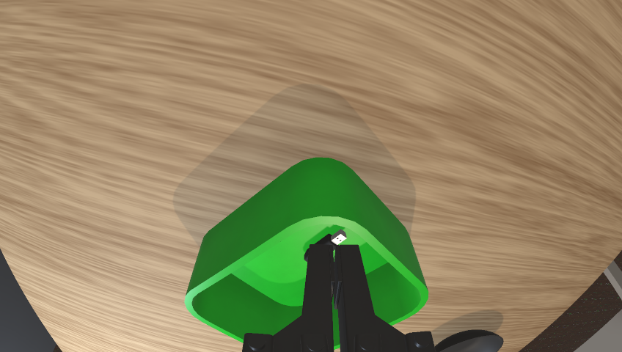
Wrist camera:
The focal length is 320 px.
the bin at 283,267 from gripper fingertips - 0.21 meters
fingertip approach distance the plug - 0.12 meters
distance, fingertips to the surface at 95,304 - 0.44 meters
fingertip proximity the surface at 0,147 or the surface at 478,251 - The surface at 478,251
